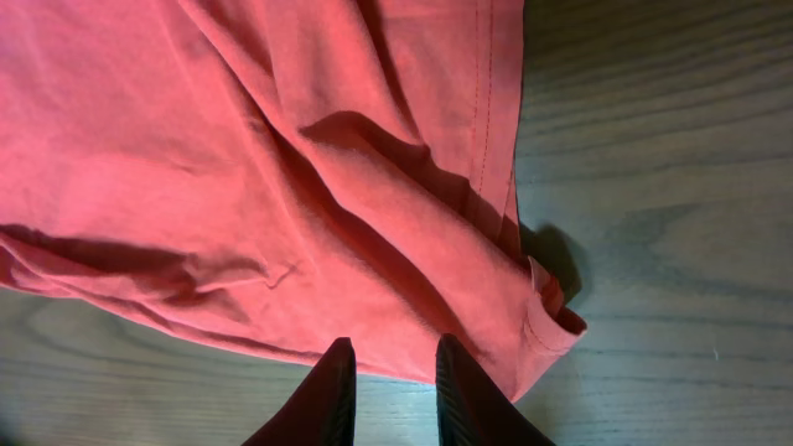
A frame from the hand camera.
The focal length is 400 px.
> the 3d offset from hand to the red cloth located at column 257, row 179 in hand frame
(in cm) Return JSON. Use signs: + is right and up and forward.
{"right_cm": -7.2, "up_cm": 0.4, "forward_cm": 12.8}
